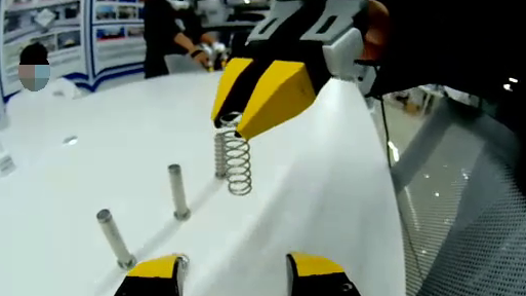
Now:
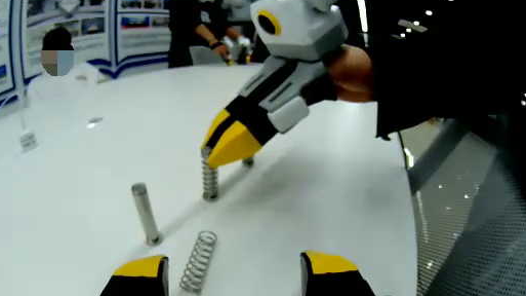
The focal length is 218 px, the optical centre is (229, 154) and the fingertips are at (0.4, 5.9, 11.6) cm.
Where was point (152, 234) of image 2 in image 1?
[124, 258]
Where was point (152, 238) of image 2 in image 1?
[125, 262]
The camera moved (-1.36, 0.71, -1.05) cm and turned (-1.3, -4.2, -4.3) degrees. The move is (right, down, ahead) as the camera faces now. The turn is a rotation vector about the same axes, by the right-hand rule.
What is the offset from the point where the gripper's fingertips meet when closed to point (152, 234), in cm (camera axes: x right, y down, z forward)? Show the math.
Match in image 1: (124, 258)
Lens distortion: too large to triangulate
Depth by eye ≈ 16.3 cm
Right of the camera ≈ -6.4 cm
Down from the camera ≈ 6.6 cm
From the fingertips = (right, down, depth) − fingertips = (-6.4, 6.6, 16.3) − (0.4, 5.9, 11.6) = (-6.8, 0.7, 4.7) cm
Between the fingers? no
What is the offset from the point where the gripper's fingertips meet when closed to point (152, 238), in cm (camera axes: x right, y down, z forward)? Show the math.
Match in image 1: (125, 262)
Lens distortion: too large to triangulate
Depth by eye ≈ 16.4 cm
Right of the camera ≈ -6.5 cm
Down from the camera ≈ 7.0 cm
From the fingertips = (right, down, depth) − fingertips = (-6.5, 7.0, 16.4) − (0.4, 5.9, 11.6) = (-6.9, 1.1, 4.8) cm
Between the fingers? no
